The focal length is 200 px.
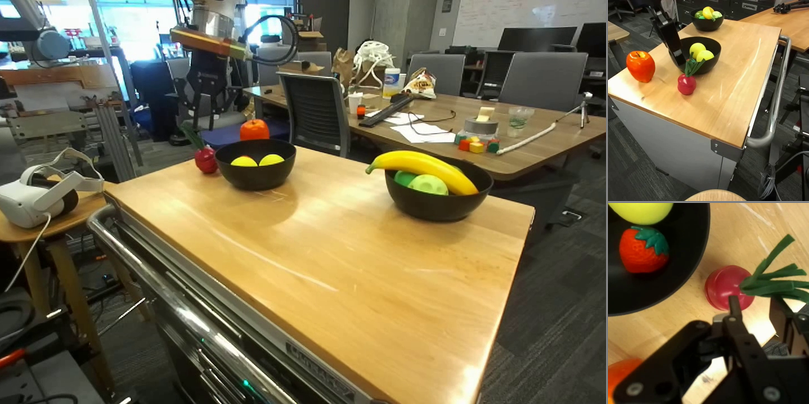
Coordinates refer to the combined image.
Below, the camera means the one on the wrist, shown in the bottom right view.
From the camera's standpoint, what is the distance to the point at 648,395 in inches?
2.94

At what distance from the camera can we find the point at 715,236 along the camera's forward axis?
25.3cm

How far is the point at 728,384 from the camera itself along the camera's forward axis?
79 millimetres

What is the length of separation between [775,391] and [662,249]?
0.183 m

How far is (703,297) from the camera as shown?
260 mm

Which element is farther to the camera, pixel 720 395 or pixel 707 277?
pixel 707 277

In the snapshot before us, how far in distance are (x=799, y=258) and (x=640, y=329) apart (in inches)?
9.04

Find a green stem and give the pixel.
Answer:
(760, 285)

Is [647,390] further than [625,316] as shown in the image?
No

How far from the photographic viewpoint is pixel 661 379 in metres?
0.082

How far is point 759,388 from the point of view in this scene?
0.067m

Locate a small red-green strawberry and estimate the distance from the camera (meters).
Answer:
(640,253), 0.203 meters

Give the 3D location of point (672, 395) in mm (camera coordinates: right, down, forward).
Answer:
(-13, 33, 75)

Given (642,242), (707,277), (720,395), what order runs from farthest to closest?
(707,277), (642,242), (720,395)

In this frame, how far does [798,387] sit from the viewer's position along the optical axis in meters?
0.074

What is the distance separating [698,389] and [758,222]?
0.243 meters

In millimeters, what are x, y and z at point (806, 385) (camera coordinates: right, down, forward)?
(37, 31, 75)

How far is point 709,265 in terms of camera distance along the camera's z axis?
10.10 inches

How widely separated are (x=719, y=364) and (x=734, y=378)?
0.724ft
